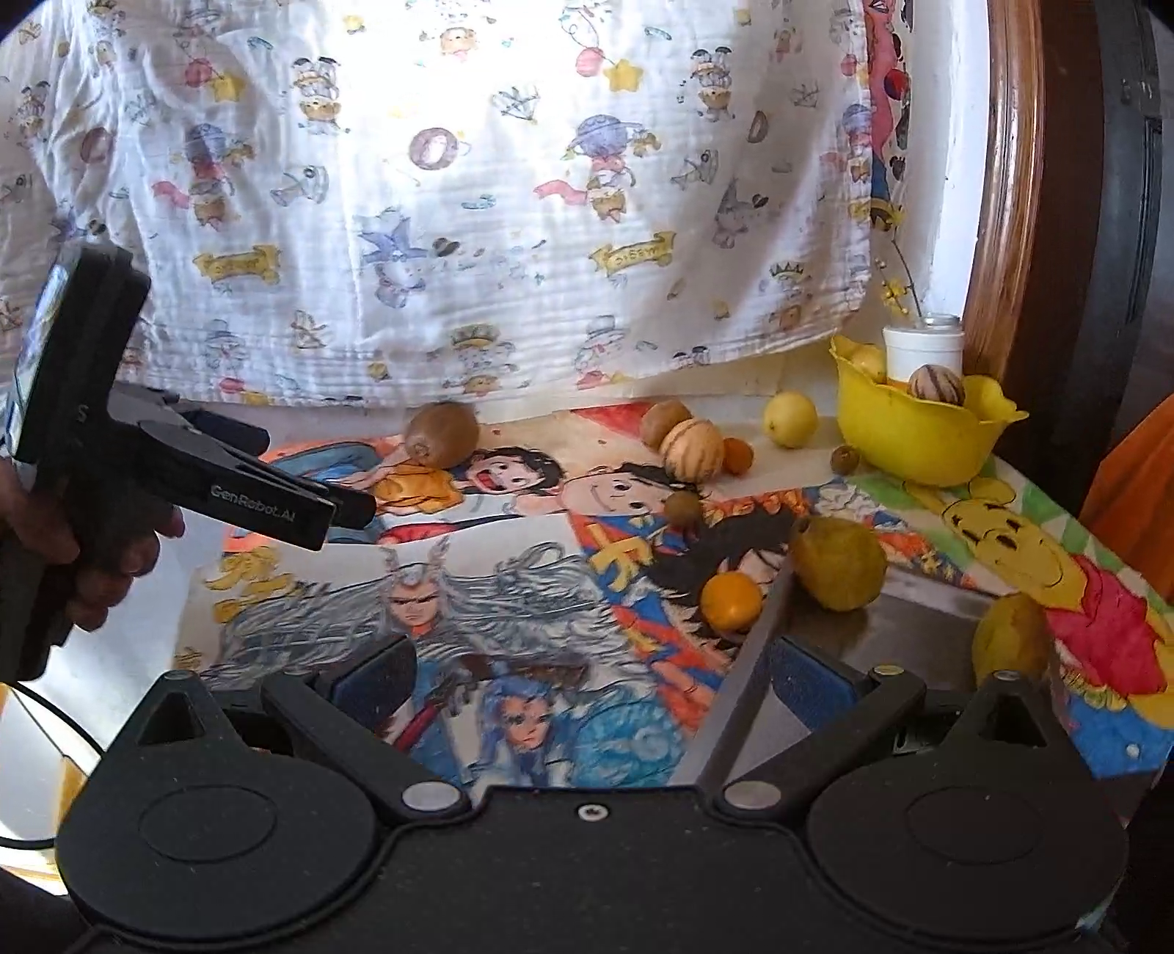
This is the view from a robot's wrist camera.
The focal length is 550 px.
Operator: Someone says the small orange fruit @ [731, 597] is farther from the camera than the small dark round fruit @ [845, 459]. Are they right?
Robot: no
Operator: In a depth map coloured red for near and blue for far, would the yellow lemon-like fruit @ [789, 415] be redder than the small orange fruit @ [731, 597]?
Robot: no
